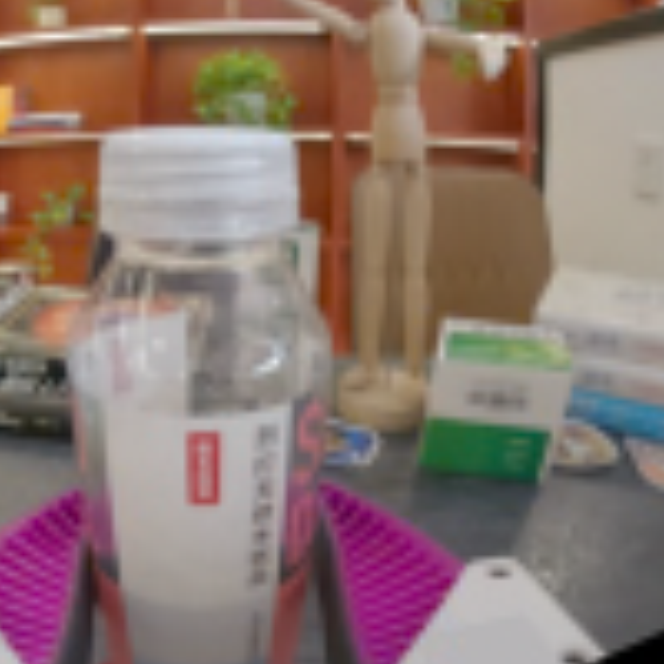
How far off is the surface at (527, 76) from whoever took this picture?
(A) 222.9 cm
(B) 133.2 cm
(A) 222.9 cm
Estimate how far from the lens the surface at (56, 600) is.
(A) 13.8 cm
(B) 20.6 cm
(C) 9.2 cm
(C) 9.2 cm
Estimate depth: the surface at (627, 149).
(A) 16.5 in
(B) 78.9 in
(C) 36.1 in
(C) 36.1 in
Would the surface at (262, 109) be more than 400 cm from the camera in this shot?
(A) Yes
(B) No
(B) No
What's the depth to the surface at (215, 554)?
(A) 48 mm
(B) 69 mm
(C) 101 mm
(C) 101 mm
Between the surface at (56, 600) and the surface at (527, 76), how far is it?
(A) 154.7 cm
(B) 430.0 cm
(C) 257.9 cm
(C) 257.9 cm
